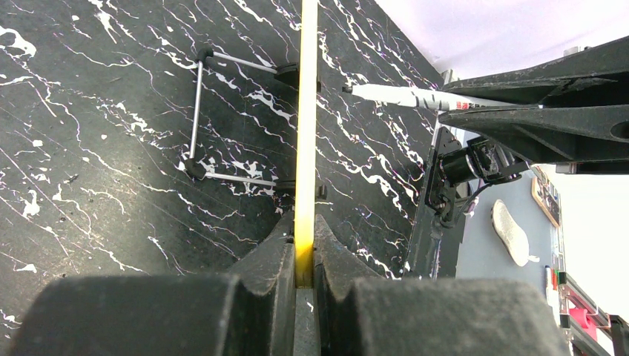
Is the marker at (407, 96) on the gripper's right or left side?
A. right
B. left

A

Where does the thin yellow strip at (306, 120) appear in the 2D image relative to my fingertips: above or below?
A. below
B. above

B

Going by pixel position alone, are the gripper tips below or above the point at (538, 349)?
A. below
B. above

B

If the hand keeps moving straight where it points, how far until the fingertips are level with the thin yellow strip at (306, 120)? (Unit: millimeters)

10 mm

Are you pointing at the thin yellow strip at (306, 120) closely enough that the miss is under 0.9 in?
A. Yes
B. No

B

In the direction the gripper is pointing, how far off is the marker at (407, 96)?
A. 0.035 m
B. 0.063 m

B

